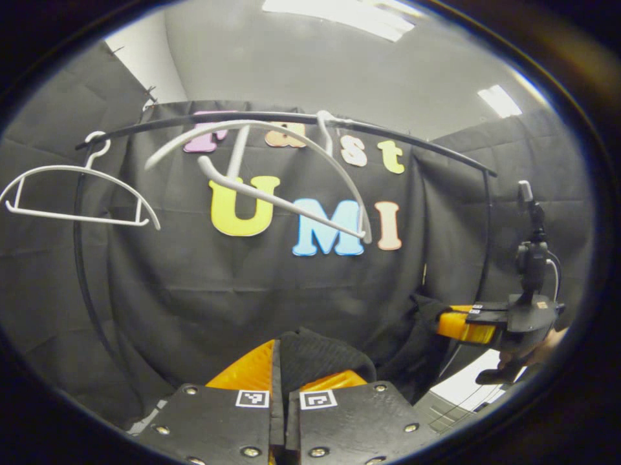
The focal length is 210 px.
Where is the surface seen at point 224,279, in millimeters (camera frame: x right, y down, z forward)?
(-359, 228, 802)

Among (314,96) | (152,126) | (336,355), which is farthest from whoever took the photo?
(314,96)

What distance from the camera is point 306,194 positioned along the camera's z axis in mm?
996

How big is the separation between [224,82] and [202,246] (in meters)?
2.402

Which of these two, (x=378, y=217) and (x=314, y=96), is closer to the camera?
(x=378, y=217)

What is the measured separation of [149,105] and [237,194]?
104.6 centimetres

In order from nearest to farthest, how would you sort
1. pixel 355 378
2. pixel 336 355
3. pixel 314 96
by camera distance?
pixel 355 378 < pixel 336 355 < pixel 314 96

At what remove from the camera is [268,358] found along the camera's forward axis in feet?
0.323

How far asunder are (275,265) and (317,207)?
1.224ft

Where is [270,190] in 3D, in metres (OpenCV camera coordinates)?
(-0.185, -0.225, 0.948)

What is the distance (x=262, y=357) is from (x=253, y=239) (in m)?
0.808

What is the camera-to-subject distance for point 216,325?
2.458ft

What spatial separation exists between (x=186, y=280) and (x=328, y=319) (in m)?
0.677

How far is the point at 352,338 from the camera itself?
3.043 feet

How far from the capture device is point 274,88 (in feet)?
5.959

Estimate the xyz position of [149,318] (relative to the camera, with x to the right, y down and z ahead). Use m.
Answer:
(-0.706, 0.445, 0.638)

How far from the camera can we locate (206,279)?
2.535 ft

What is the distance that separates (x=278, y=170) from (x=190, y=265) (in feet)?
2.177

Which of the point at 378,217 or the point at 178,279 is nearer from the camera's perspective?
the point at 178,279

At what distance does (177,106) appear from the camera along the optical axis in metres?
0.875

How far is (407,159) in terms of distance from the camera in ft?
3.607

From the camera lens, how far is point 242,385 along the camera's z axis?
0.224ft

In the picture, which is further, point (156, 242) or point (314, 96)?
point (314, 96)
